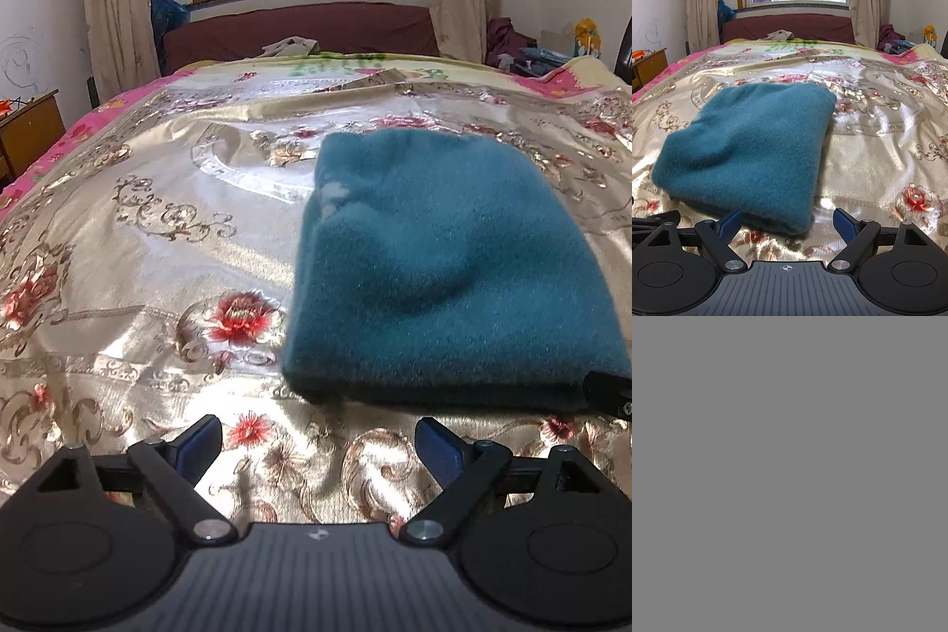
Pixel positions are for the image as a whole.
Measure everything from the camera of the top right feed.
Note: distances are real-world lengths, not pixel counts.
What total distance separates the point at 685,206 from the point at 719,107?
0.548 ft

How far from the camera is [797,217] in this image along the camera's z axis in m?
0.17

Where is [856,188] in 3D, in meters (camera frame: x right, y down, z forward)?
(0.094, 0.042, 0.241)

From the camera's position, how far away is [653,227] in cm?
10.7

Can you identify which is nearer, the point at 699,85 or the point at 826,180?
the point at 826,180

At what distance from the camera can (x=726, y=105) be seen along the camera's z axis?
0.28m

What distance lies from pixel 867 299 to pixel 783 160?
0.543ft

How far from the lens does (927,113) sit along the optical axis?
1.264 feet

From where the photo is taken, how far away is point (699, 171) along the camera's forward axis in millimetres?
200

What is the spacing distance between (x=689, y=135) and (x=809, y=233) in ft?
0.63

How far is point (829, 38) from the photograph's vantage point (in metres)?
1.63

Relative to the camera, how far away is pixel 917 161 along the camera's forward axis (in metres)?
0.26

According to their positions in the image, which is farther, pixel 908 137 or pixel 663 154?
pixel 908 137

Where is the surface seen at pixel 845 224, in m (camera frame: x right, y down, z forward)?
(0.035, 0.041, 0.104)

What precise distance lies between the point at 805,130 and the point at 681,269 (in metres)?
0.20

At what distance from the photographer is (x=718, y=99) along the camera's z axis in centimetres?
29.1

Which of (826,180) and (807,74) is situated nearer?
(826,180)
